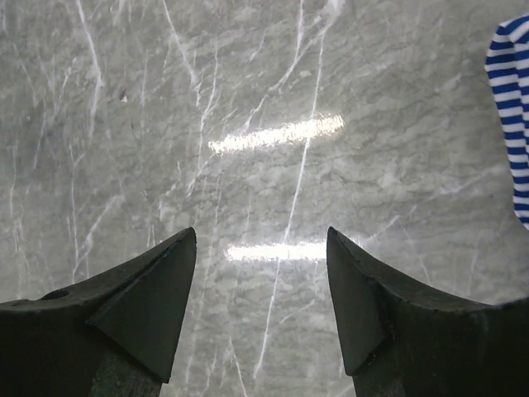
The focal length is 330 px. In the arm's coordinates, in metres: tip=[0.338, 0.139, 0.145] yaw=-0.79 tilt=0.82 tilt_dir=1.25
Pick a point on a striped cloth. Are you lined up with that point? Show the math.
Striped cloth: pixel (507, 55)
Going straight down, the gripper lands at: (336, 196)
Offset right in the image ≈ 0.104 m
Offset up in the image ≈ 0.093 m
Image right, in the arm's axes = (cos(yaw), sin(yaw)) = (cos(-0.79), sin(-0.79)) = (0.704, -0.710)
Image up, in the arm's axes = (-sin(yaw), cos(yaw)) = (0.710, 0.704)
Move = offset right × image right + offset up × image up = 0.104 × (0.704, -0.710) + 0.093 × (0.710, 0.704) = (0.139, -0.008) m
New position = tip + move = (0.338, 0.139) + (0.139, -0.008) = (0.477, 0.131) m
Distance to move = √(0.139² + (-0.008)²) = 0.139 m
Lined up (within 0.02 m)? 0.139 ≥ 0.02, so no
